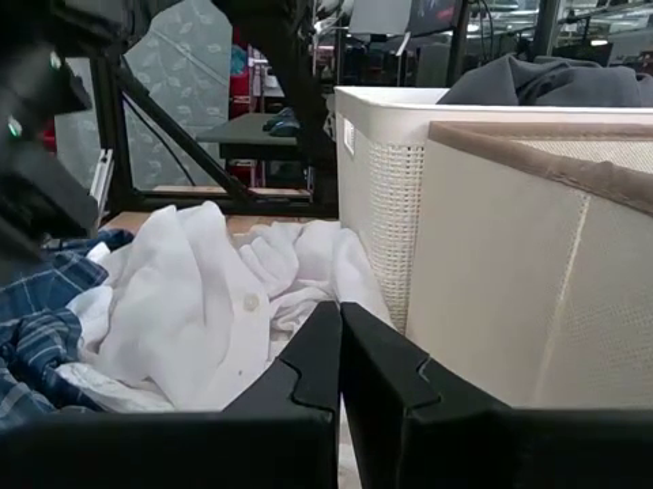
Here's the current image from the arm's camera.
- Could you estimate how far the surface at (558, 440) is from the camera, in centimeters? Reply in plain English.
- The estimated depth of the surface at (558, 440) from the camera is 3.5 cm.
- Find the depth of the surface at (637, 155). (in centimeters) Reply in plain English.
- From where the picture was taken, the surface at (637, 155) is about 28.9 cm away.
- Range to the surface at (301, 314), in centimeters? Reply in plain English.
- The camera is separated from the surface at (301, 314) by 33.8 cm.
